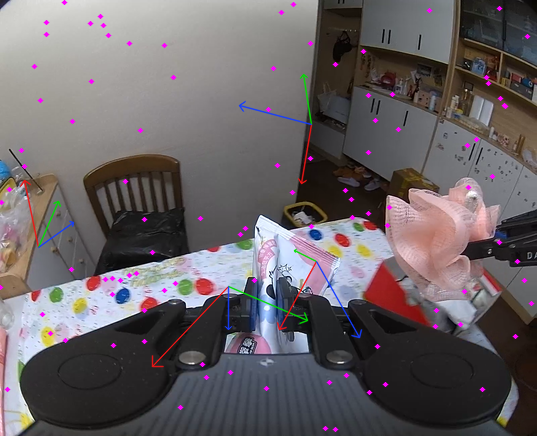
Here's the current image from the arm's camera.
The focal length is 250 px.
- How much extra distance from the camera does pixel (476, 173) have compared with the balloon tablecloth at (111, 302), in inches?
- around 37.1 inches
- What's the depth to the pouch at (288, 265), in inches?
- around 7.1 inches
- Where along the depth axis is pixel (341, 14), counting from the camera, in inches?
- around 82.1 inches
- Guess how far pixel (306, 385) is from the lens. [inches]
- around 2.0 inches
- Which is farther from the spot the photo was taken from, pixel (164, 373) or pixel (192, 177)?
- pixel (192, 177)
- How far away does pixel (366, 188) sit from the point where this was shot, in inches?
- around 94.8 inches
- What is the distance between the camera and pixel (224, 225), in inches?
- around 57.5 inches
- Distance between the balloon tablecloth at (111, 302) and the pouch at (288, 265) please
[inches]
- around 18.0 inches
